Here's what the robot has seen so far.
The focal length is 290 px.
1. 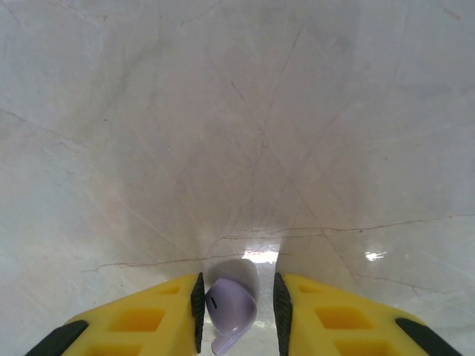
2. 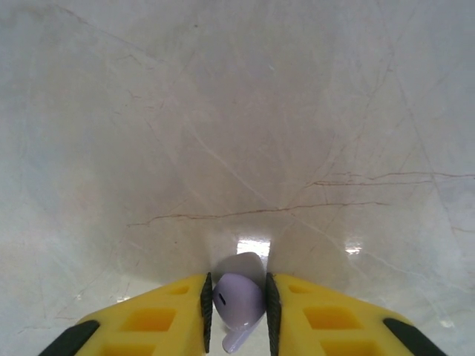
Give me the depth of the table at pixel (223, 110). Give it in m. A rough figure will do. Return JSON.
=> {"value_m": 0.07}
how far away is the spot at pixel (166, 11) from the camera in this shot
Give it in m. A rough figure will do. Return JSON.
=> {"value_m": 0.06}
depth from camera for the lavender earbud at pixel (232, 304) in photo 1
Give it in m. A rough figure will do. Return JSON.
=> {"value_m": 0.09}
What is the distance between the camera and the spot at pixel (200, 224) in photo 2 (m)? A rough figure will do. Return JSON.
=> {"value_m": 0.09}
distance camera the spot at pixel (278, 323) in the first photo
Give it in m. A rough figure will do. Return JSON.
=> {"value_m": 0.09}
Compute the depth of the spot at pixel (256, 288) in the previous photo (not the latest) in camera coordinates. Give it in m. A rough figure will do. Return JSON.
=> {"value_m": 0.09}
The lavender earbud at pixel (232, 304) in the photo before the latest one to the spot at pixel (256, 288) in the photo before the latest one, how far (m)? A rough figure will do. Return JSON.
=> {"value_m": 0.01}
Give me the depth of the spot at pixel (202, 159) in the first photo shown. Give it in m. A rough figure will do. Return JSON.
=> {"value_m": 0.08}
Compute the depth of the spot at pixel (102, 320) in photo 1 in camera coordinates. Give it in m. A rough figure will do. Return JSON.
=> {"value_m": 0.06}
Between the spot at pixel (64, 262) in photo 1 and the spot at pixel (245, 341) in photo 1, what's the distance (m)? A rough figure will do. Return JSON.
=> {"value_m": 0.07}
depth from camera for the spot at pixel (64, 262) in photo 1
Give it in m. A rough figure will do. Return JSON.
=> {"value_m": 0.10}
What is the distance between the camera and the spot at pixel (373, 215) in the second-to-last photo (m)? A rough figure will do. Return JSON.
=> {"value_m": 0.08}
